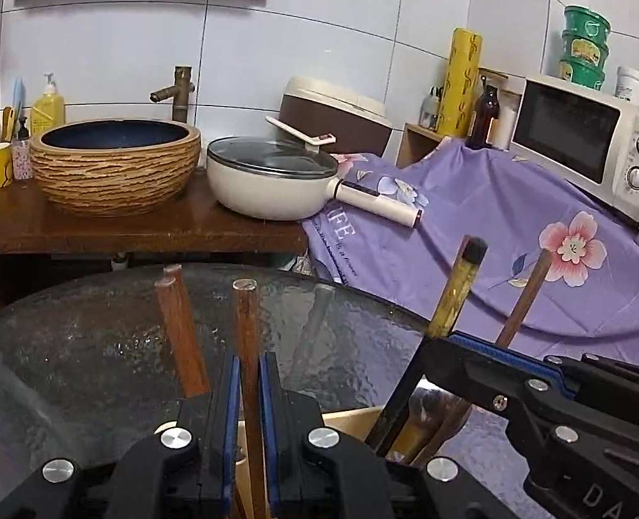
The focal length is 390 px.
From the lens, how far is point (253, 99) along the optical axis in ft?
3.403

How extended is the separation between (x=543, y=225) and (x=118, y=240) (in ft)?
2.894

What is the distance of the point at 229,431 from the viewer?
8.1cm

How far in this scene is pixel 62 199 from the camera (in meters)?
0.609

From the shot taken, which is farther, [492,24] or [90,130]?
[492,24]

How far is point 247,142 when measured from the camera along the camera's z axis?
0.816 meters

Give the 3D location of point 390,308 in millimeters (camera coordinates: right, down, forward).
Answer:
(114, 76, 596)

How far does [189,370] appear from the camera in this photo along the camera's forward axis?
131 mm

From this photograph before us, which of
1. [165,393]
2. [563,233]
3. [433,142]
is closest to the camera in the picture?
[165,393]

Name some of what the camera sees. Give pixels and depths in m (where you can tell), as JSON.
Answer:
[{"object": "brown wooden handle", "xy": [247, 320], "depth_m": 0.132}, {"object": "wooden counter", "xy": [115, 227], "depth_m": 0.638}, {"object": "microwave", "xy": [584, 139]}, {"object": "purple flowered cloth", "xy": [534, 258]}, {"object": "woven basin", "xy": [117, 164], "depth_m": 0.592}, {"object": "round glass table", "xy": [65, 376]}]

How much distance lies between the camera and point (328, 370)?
44.7 cm

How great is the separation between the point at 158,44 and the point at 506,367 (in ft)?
3.547

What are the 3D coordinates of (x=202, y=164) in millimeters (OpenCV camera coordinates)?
(-312, -260, 980)

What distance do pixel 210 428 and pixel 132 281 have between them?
0.498 meters

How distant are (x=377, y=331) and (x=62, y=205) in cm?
62.5

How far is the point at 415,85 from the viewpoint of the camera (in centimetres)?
119.9

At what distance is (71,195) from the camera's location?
59.8 cm

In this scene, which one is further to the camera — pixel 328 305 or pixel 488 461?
pixel 328 305
